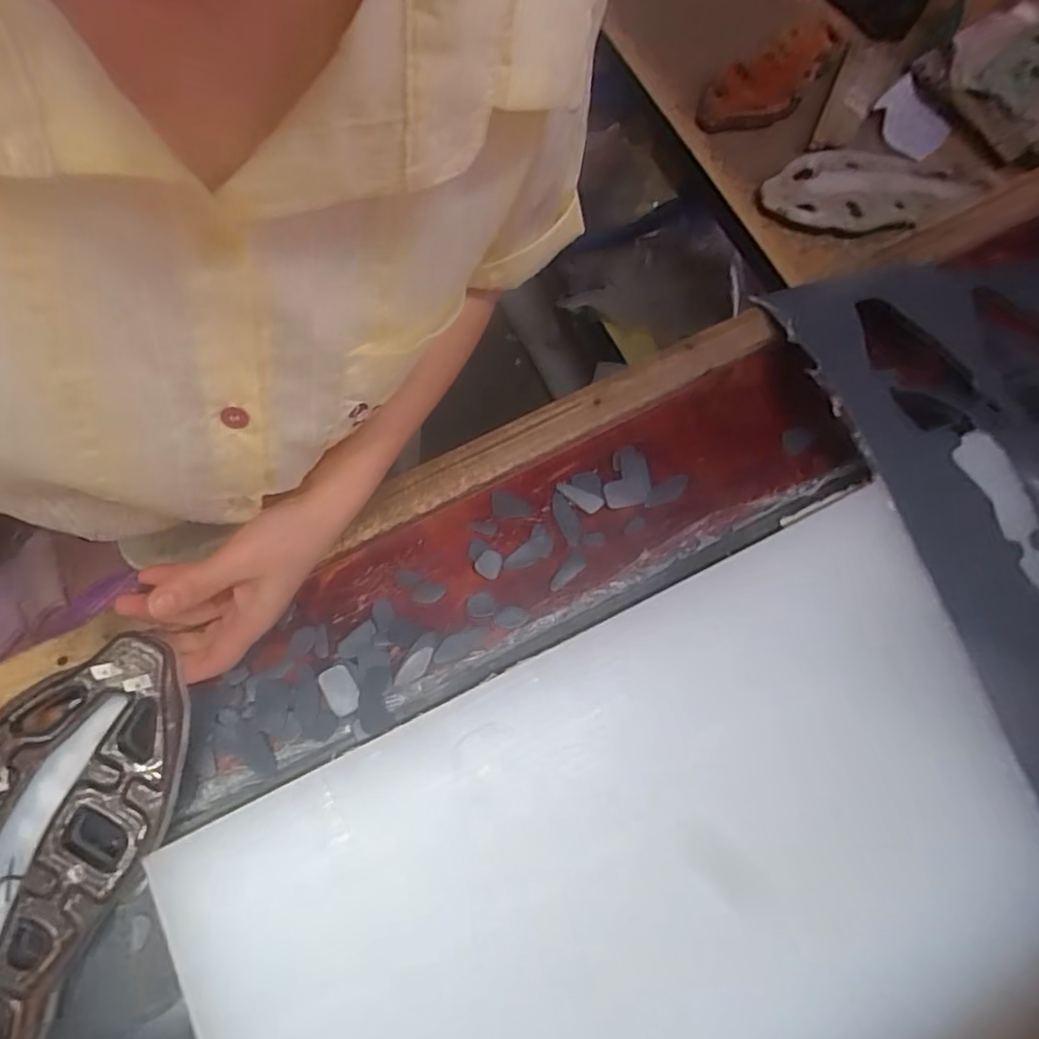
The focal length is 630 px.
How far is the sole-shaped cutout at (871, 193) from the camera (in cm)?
75.2
